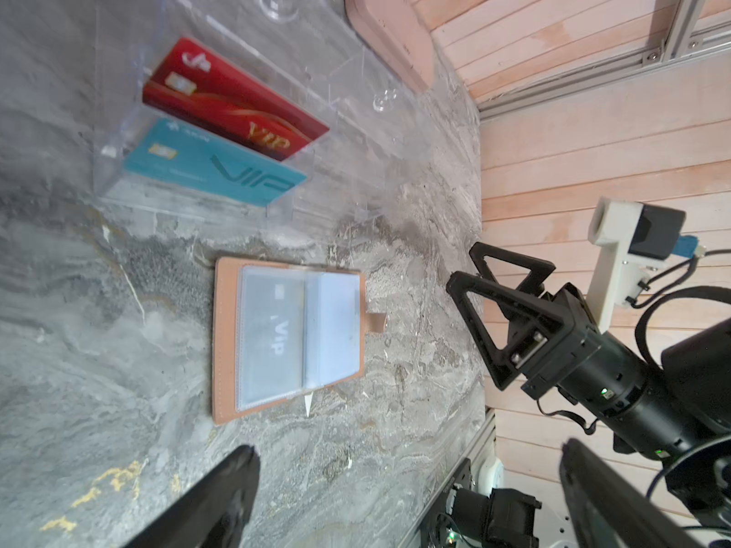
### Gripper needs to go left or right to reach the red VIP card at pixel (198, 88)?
left

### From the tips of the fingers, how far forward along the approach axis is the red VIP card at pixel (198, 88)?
11.0 centimetres

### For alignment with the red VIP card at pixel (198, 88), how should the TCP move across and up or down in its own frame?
left: 10.1 centimetres and up: 9.9 centimetres

